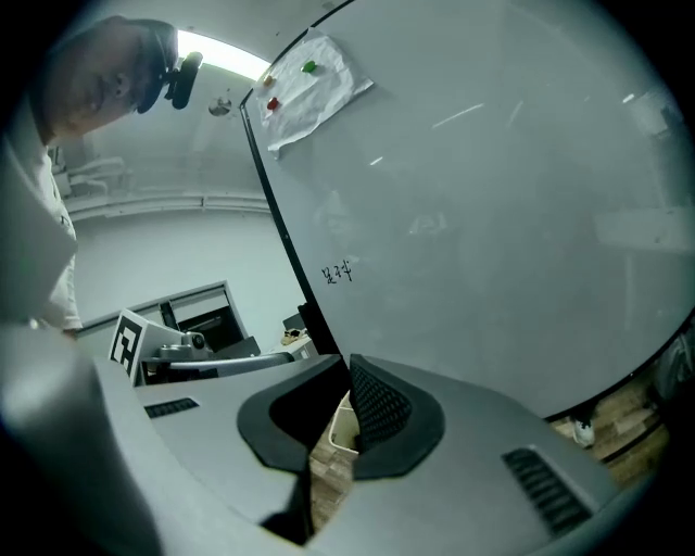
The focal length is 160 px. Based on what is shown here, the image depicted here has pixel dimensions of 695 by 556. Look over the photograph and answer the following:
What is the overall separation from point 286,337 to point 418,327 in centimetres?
195.8

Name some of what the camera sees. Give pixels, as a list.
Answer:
- tray (341,431)

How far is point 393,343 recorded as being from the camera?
0.210 m

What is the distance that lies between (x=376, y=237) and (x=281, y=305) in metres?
2.418

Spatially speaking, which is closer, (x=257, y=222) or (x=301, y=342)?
(x=301, y=342)

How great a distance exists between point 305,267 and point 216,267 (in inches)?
88.23

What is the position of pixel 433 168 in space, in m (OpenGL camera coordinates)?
(0.092, 0.113, -0.143)

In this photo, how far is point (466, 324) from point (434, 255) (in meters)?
0.087

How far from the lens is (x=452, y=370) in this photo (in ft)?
0.572

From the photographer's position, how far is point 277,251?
2590 millimetres

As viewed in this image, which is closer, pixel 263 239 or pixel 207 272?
pixel 207 272

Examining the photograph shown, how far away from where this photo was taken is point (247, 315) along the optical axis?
6.274 feet

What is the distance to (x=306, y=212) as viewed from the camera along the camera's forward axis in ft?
0.775

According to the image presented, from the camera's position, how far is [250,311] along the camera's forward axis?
196.7 cm

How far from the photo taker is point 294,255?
0.266m

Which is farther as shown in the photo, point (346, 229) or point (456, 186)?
point (346, 229)

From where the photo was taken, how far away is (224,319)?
5.858 feet

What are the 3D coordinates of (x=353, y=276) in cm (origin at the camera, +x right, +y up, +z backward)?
(0.9, -0.1, -21.9)
